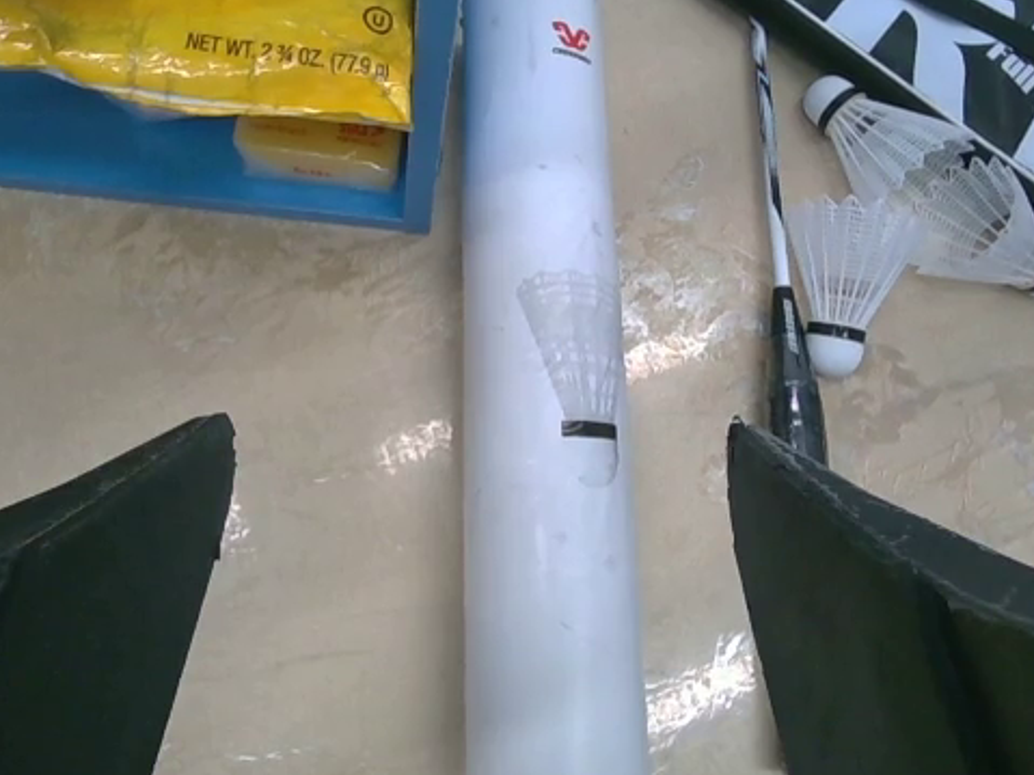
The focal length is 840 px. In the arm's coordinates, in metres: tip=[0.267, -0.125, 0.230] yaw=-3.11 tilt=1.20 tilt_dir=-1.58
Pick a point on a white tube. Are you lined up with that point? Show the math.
White tube: at (555, 672)
Spot straight below the gripper: (434, 533)
Gap right in the picture ≈ 0.040 m
Gap up in the picture ≈ -0.049 m
Picture right, in the arm's axes = (cos(yaw), sin(yaw)) = (cos(-3.11), sin(-3.11)) = (-1.000, -0.032)
Picture up, in the arm's axes = (-sin(yaw), cos(yaw)) = (0.032, -1.000)
Move = gap right × picture right + gap up × picture up = 0.040 × (-1.000, -0.032) + (-0.049) × (0.032, -1.000) = (-0.042, 0.048) m
New position = tip + move = (0.267, -0.125) + (-0.042, 0.048) = (0.225, -0.077) m
Distance to move = √((-0.042)² + 0.048²) = 0.064 m
Lined up (within 0.02 m)? 0.064 ≥ 0.02, so no
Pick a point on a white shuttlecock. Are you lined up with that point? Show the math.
White shuttlecock: at (987, 236)
Spot straight below the gripper: (434, 533)
Gap right in the picture ≈ 0.252 m
Gap up in the picture ≈ 0.135 m
Picture right, in the arm's axes = (cos(yaw), sin(yaw)) = (cos(-3.11), sin(-3.11)) = (-1.000, -0.032)
Picture up, in the arm's axes = (-sin(yaw), cos(yaw)) = (0.032, -1.000)
Move = gap right × picture right + gap up × picture up = 0.252 × (-1.000, -0.032) + 0.135 × (0.032, -1.000) = (-0.248, -0.143) m
New position = tip + move = (0.267, -0.125) + (-0.248, -0.143) = (0.019, -0.268) m
Distance to move = √((-0.248)² + (-0.143)²) = 0.286 m
Lined up (within 0.02 m)? 0.286 ≥ 0.02, so no
